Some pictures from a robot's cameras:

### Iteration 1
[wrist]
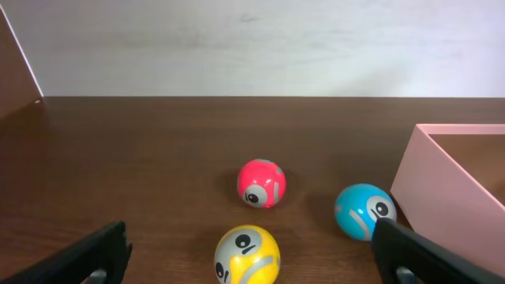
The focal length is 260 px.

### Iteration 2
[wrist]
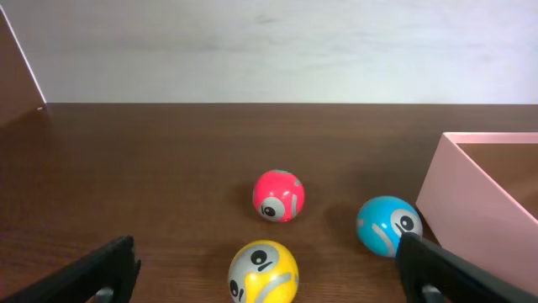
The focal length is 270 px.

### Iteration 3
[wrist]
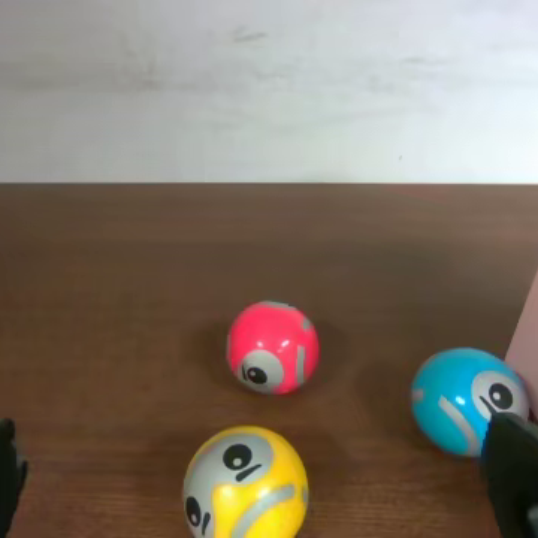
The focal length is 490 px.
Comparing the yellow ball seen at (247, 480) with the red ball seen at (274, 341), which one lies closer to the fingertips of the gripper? the yellow ball
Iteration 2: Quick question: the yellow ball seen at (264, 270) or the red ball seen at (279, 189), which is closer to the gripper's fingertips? the yellow ball
